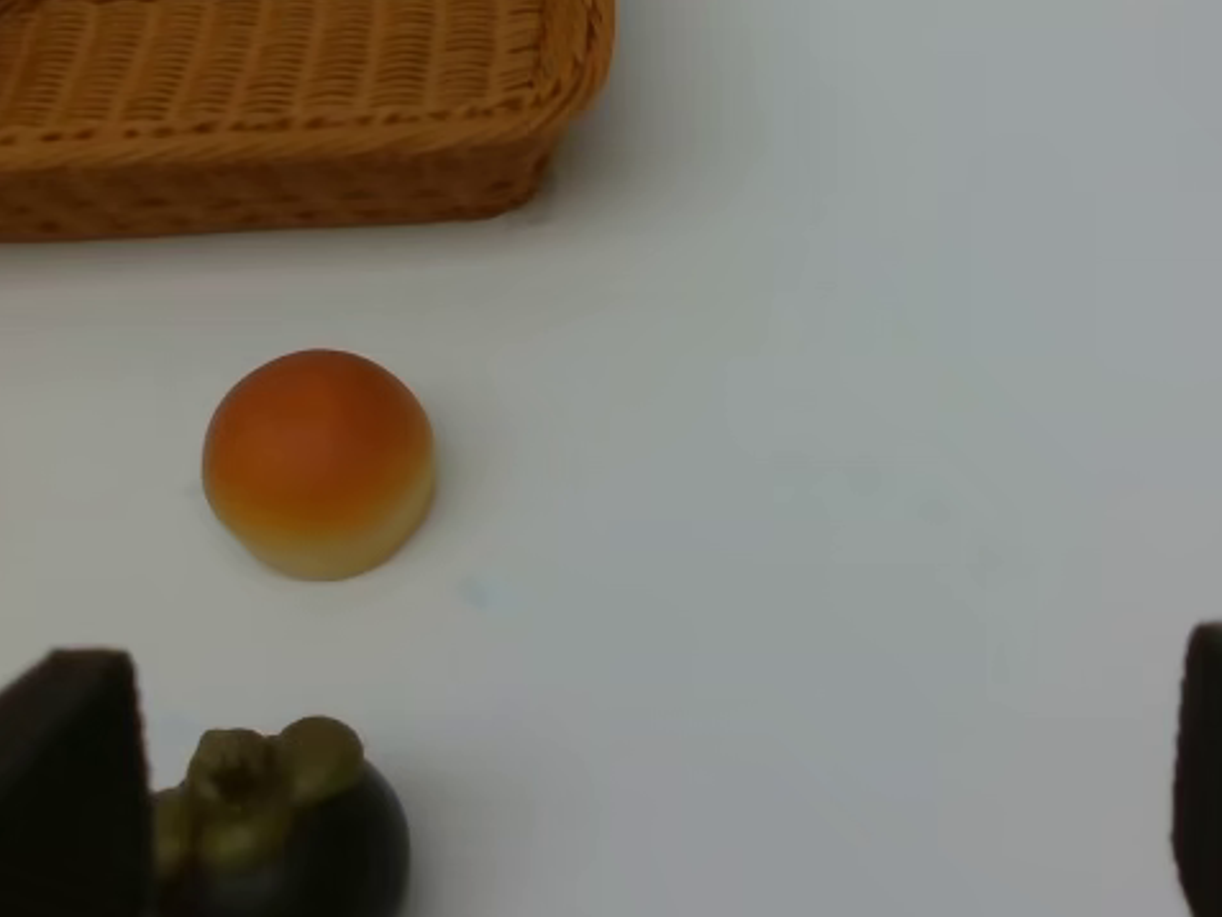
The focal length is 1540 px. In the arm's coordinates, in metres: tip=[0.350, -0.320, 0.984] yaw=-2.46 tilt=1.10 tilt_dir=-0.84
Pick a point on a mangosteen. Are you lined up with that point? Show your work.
Mangosteen: pixel (280, 836)
Spot straight below the gripper: below the picture
Offset right in the picture: about -0.095 m
Offset up in the picture: about 0.082 m
Picture right, in the arm's axes = (cos(yaw), sin(yaw)) = (cos(-2.46), sin(-2.46)) = (-0.777, -0.630)
Picture up, in the arm's axes = (-sin(yaw), cos(yaw)) = (0.630, -0.777)
Move = offset right * picture right + offset up * picture up = -0.095 * (-0.777, -0.630) + 0.082 * (0.630, -0.777) = (0.125, -0.004) m
Goal = tip + move = (0.350, -0.320) + (0.125, -0.004) = (0.475, -0.324) m
Distance to move = sqrt(0.125^2 + (-0.004)^2) = 0.125 m
Lined up (within 0.02 m)? 0.125 >= 0.02, so no
